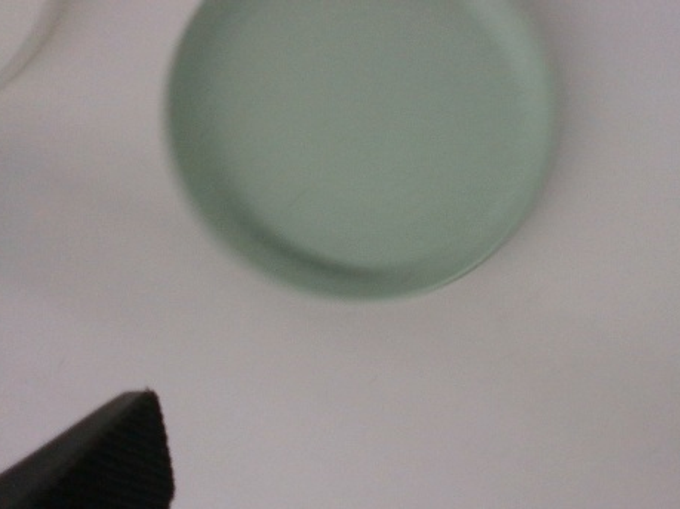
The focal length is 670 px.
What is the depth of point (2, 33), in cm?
35.5
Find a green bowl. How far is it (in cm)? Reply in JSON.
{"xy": [359, 141], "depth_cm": 32.4}
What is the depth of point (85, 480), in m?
0.093
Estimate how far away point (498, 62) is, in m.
0.321
